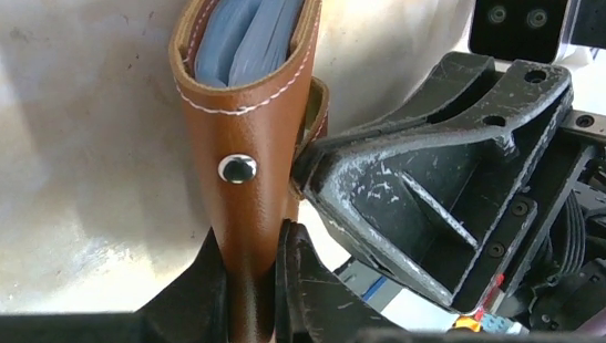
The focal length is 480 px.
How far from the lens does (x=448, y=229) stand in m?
0.179

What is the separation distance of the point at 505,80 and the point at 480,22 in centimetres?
5.8

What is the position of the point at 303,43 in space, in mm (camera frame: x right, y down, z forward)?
(0, -24, 91)

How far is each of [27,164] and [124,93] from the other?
2.8 cm

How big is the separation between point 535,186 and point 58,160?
175 mm

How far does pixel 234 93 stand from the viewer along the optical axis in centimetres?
7.9

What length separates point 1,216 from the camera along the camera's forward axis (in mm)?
102

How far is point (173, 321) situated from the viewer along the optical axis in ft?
0.245

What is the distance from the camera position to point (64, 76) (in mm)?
99

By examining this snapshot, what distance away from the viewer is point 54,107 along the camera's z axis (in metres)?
0.100

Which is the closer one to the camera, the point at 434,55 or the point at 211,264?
the point at 211,264

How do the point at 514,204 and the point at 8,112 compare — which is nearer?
the point at 8,112

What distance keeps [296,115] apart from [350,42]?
0.099 m

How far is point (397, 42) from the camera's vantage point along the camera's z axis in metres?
0.214

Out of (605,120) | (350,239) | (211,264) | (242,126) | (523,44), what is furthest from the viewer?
(523,44)

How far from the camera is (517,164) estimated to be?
0.189 m

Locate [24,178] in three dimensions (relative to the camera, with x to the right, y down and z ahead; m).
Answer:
(-0.063, 0.002, 0.102)

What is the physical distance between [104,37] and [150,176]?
0.044 m

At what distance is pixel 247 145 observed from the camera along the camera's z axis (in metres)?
0.086

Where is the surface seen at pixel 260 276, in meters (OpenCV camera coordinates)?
(-0.010, 0.024, 0.108)

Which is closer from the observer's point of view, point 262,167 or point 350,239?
point 262,167

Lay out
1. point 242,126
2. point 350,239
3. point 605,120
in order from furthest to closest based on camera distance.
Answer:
point 605,120 → point 350,239 → point 242,126

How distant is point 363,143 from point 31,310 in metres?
0.105
